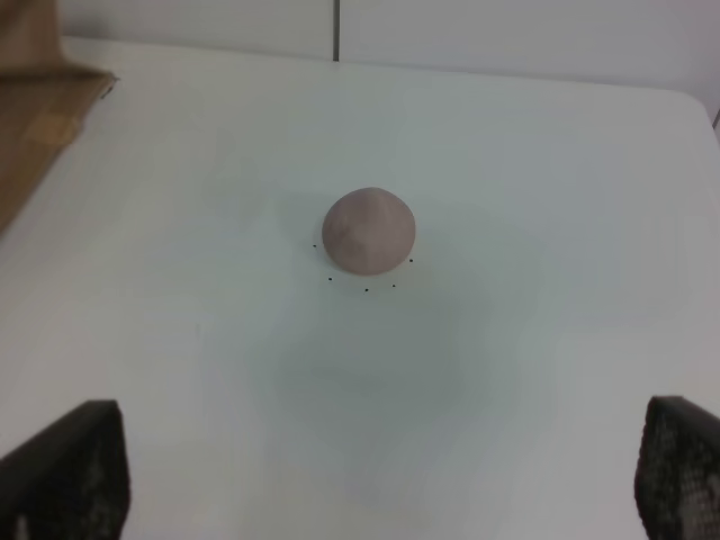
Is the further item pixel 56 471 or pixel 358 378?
pixel 358 378

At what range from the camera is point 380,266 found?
0.498 meters

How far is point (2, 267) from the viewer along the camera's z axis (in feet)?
1.674

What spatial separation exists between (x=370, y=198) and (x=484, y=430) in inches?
7.14

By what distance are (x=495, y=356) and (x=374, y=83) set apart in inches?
13.30

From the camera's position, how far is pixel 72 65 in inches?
25.35

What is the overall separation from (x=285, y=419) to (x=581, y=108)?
428 mm

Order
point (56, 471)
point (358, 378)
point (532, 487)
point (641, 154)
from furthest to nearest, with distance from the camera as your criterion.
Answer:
point (641, 154) → point (358, 378) → point (532, 487) → point (56, 471)

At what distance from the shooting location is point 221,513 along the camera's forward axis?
1.277 ft

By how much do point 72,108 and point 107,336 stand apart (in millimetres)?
253

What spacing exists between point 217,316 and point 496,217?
0.236 metres

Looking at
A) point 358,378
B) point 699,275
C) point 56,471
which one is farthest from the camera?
point 699,275

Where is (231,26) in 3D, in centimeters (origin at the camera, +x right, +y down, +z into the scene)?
(-13.4, -24.9, 70.2)

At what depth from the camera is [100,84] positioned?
65.2 centimetres

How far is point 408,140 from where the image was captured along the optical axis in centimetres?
62.4

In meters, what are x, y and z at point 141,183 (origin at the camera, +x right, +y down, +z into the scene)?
(-0.185, -0.073, 0.575)

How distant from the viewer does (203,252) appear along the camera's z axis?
525 millimetres

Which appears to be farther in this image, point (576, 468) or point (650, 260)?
point (650, 260)

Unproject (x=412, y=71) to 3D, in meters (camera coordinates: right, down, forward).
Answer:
(0.051, -0.204, 0.701)

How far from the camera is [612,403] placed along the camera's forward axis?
444 millimetres

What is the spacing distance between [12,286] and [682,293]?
0.486 m

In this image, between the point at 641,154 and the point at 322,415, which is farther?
the point at 641,154

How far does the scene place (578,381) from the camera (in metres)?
0.454
